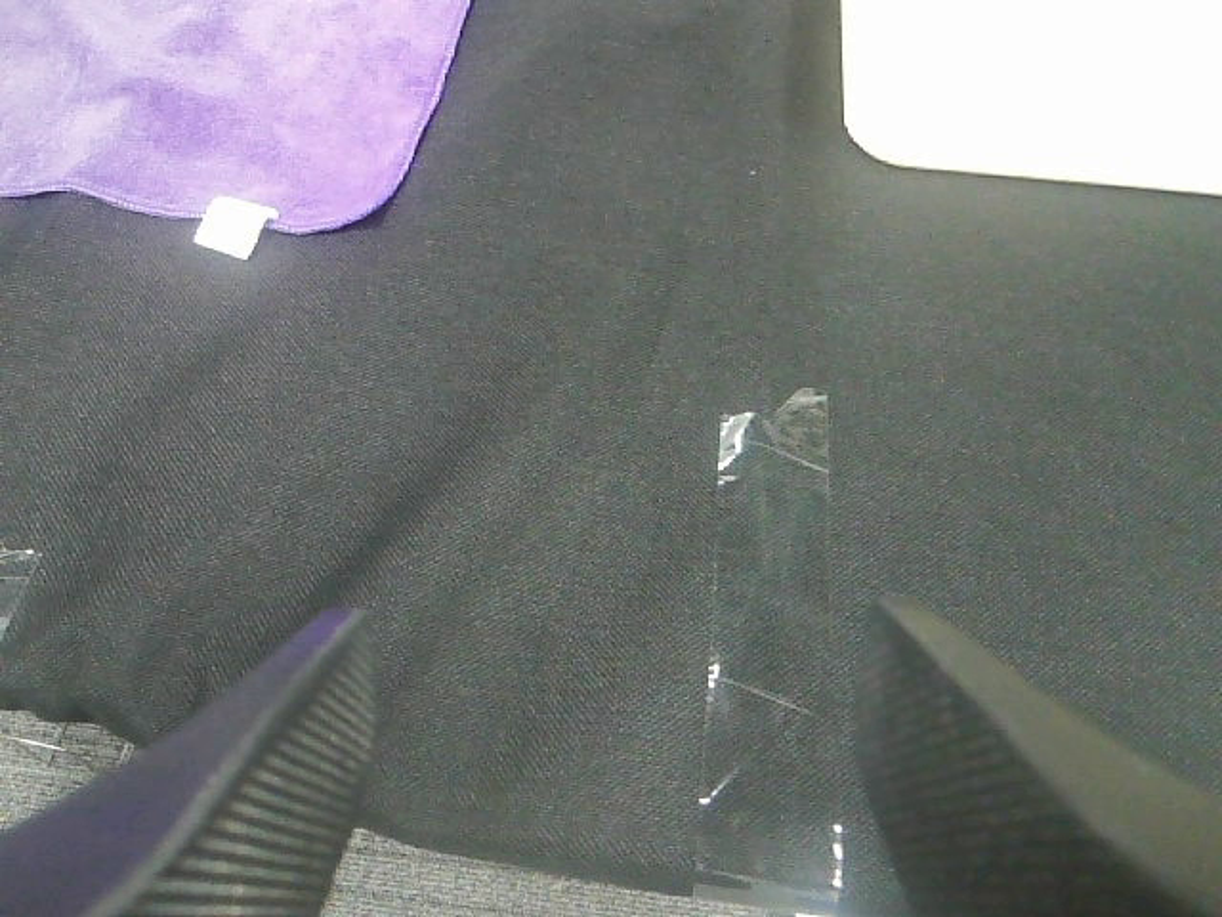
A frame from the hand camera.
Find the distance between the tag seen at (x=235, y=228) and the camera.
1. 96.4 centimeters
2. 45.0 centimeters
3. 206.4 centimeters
2. 45.0 centimeters
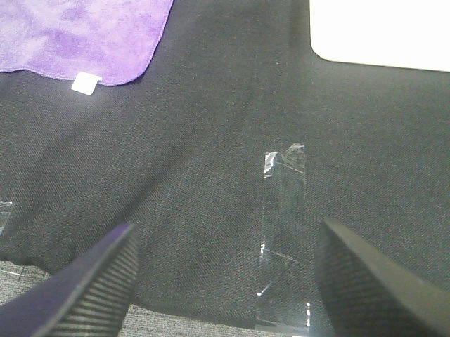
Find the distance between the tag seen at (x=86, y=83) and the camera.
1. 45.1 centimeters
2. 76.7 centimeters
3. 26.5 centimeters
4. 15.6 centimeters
1. 45.1 centimeters
